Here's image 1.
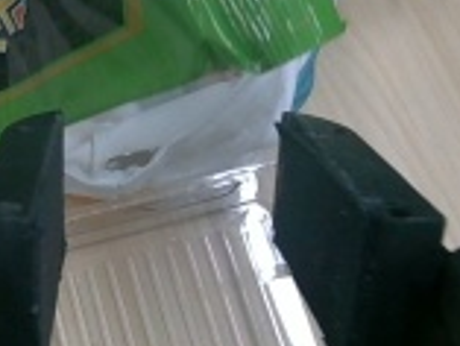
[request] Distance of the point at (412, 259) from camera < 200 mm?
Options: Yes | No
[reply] Yes
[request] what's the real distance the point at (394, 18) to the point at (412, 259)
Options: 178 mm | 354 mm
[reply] 354 mm
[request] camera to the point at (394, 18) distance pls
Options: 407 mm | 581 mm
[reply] 407 mm
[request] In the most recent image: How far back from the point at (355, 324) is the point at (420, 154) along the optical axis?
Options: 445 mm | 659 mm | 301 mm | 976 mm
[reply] 301 mm
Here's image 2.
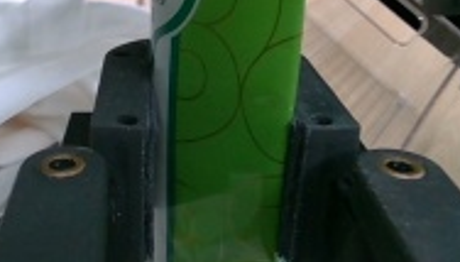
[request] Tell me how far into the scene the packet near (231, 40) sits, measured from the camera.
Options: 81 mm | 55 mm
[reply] 81 mm
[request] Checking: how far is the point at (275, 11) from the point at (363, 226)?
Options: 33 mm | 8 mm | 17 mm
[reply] 33 mm
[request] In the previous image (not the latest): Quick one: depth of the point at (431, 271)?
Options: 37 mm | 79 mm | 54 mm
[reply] 79 mm
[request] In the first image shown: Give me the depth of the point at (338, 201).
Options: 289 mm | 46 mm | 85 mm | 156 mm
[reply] 85 mm
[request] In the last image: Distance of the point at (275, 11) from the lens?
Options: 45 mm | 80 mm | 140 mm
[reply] 80 mm
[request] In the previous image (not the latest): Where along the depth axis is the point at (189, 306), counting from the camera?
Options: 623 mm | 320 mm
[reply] 320 mm
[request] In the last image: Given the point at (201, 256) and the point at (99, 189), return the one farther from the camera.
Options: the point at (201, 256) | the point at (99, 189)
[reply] the point at (201, 256)
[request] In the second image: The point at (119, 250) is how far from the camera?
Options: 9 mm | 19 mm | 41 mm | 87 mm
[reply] 87 mm
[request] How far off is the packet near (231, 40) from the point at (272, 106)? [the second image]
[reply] 12 mm
